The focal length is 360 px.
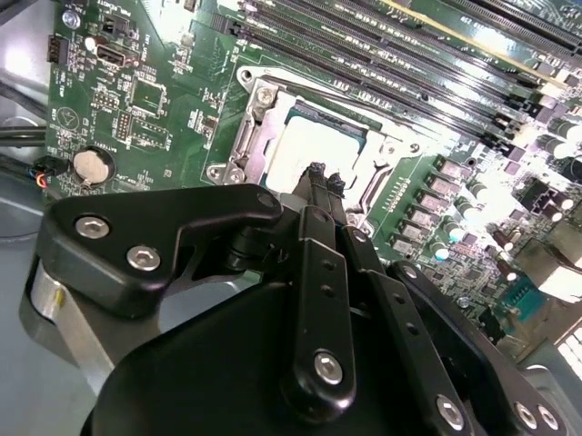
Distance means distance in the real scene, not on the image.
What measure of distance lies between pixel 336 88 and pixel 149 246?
0.439 ft

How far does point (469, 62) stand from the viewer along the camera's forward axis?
0.167m

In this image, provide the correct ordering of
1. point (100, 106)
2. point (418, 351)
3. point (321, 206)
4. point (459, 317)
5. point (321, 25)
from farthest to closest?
point (100, 106) > point (321, 25) > point (321, 206) > point (459, 317) > point (418, 351)

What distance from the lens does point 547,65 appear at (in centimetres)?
16.6

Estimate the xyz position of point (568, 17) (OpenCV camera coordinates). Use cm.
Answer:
(12.3, -8.7, 15.7)

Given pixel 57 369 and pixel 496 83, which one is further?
pixel 496 83

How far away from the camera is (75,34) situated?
0.176 m

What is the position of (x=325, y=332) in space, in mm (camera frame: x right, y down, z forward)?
(7, 22, 69)

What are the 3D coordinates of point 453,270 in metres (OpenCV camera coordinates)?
(0.102, 0.034, 0.223)

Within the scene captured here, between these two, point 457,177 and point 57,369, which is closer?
point 57,369

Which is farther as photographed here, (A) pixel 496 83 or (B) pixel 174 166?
(B) pixel 174 166

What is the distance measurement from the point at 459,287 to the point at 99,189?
231mm

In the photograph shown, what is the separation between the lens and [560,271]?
185 mm

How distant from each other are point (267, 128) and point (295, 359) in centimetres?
14.1

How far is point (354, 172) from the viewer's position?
7.52 inches

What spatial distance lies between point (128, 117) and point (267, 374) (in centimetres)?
17.4

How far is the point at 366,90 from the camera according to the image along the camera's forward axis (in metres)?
0.176

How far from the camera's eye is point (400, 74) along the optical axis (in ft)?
0.563

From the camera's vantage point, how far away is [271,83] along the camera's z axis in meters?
0.176

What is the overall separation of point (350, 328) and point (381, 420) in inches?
0.68

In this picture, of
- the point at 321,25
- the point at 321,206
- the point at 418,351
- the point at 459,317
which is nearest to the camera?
the point at 418,351

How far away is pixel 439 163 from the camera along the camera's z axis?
191 millimetres
